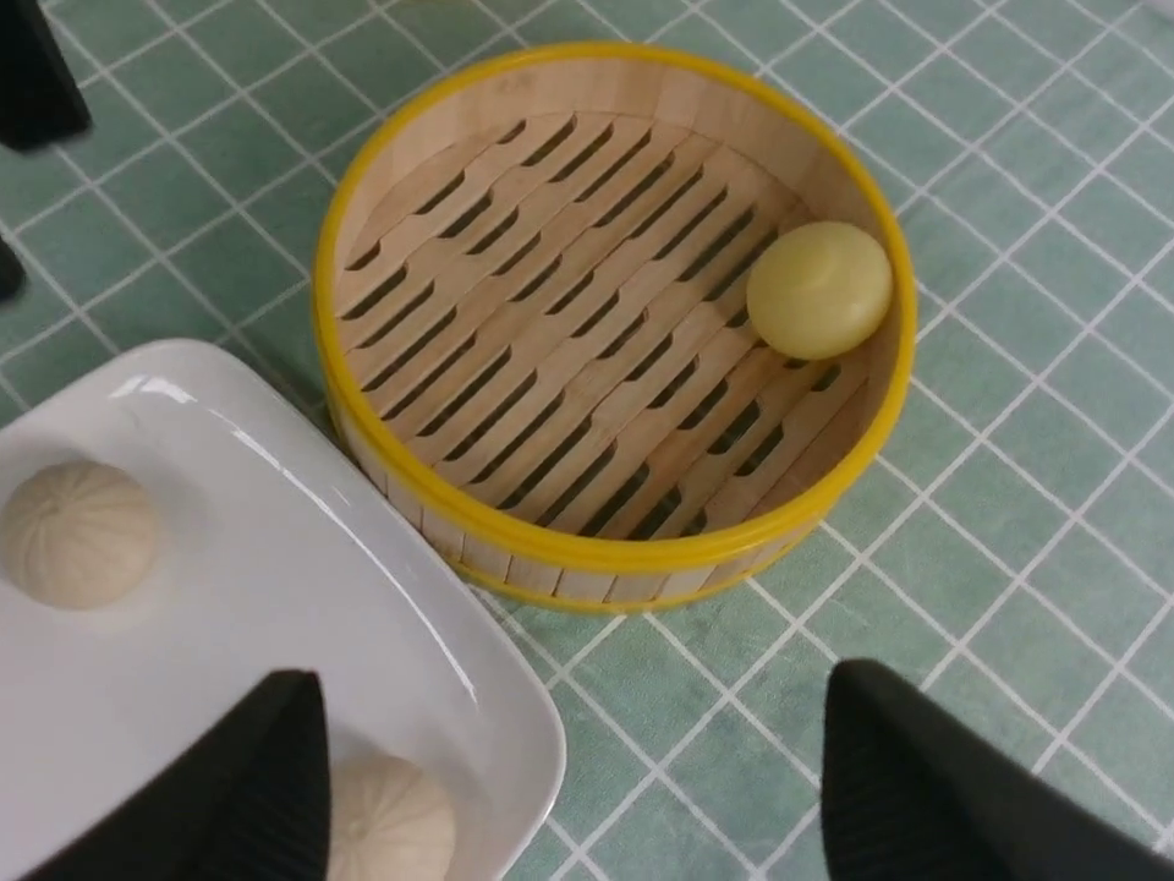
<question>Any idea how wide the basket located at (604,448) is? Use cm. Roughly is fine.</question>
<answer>23</answer>
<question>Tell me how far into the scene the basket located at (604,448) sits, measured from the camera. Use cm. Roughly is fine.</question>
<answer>42</answer>
